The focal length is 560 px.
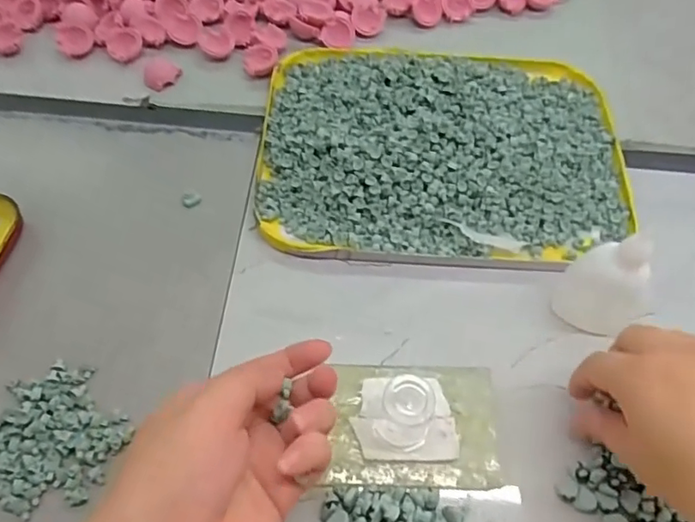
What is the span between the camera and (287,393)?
287 millimetres

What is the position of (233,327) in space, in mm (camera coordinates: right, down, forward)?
(-73, 43, 355)

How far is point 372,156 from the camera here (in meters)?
0.395

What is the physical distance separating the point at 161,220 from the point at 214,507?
0.747 feet

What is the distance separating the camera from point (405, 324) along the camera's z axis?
36.2cm

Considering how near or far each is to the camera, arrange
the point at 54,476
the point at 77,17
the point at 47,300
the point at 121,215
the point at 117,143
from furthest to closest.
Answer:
the point at 77,17 > the point at 117,143 > the point at 121,215 > the point at 47,300 > the point at 54,476

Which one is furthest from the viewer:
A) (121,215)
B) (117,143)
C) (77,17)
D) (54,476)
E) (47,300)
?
(77,17)

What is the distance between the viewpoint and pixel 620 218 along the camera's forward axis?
403 mm

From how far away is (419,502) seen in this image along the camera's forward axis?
0.967 ft

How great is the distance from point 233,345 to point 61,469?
0.372 feet

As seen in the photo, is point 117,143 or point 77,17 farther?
point 77,17

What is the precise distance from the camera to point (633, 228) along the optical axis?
1.308ft

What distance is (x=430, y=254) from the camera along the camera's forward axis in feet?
1.247

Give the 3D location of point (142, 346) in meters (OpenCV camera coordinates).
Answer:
(-0.125, 0.052, 0.339)

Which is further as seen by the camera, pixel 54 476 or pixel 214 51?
pixel 214 51

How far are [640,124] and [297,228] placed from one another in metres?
0.303

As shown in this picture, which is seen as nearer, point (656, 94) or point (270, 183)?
point (270, 183)

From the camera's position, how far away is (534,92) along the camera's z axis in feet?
1.486

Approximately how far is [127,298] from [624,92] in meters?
0.431

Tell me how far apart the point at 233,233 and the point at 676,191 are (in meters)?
0.347

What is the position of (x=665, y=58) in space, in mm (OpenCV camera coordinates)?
(286, -182, 499)

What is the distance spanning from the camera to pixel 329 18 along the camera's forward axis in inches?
19.30

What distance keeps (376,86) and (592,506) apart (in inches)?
12.54
